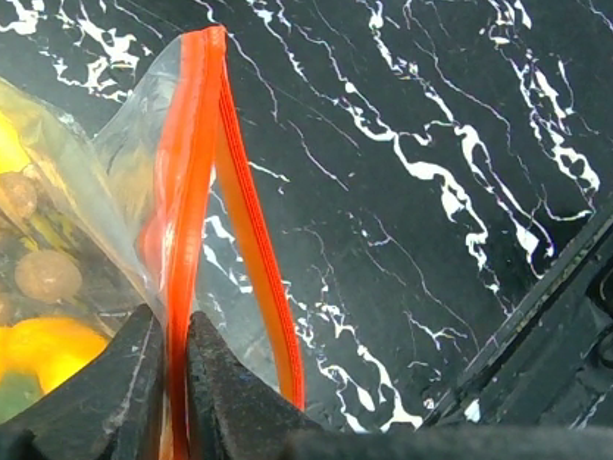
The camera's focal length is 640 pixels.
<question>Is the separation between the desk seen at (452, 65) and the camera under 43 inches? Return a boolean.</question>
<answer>True</answer>
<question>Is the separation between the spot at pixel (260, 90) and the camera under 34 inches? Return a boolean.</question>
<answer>True</answer>
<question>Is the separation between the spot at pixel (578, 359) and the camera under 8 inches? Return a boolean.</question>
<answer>False</answer>
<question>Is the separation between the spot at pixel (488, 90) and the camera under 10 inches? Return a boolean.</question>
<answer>False</answer>
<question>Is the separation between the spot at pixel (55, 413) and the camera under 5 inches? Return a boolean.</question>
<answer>True</answer>
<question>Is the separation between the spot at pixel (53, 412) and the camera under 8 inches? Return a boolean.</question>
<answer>True</answer>
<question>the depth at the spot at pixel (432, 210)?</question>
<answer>Approximately 16.5 inches.</answer>
